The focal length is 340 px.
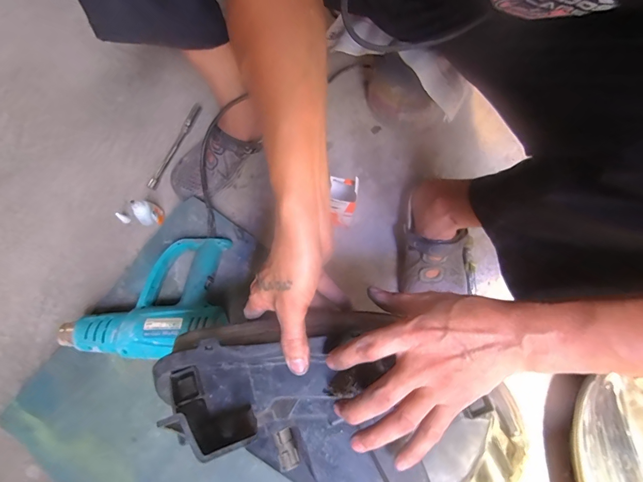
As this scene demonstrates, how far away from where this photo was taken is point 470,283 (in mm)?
592

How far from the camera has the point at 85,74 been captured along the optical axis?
2.472 feet

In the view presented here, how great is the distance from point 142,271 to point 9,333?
243mm

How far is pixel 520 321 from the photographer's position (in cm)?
27.1

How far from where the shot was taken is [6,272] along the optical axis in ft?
1.987

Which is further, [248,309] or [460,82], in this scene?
[460,82]

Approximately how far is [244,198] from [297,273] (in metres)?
0.403

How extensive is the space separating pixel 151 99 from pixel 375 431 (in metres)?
0.752

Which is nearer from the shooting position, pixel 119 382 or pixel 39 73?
pixel 119 382

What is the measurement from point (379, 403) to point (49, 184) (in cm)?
73.3

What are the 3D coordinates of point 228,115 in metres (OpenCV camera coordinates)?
(-0.159, -0.215, 0.589)

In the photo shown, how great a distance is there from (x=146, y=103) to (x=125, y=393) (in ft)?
1.841

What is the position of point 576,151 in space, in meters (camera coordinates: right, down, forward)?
(0.203, -0.071, 0.273)

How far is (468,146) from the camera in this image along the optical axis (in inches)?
27.06

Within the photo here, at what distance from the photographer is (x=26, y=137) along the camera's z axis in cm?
69.1

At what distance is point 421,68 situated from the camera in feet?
1.674

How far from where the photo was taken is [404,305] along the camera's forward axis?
322mm

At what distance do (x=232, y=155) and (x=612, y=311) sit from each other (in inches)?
21.94

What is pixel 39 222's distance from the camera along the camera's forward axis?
2.086 feet

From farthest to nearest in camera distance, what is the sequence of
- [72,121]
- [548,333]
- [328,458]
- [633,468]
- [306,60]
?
[72,121] > [633,468] > [328,458] > [306,60] > [548,333]

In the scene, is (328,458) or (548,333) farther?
(328,458)

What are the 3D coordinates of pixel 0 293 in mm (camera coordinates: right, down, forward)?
(-560, 91, 599)

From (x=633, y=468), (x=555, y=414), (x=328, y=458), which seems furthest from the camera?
(x=555, y=414)
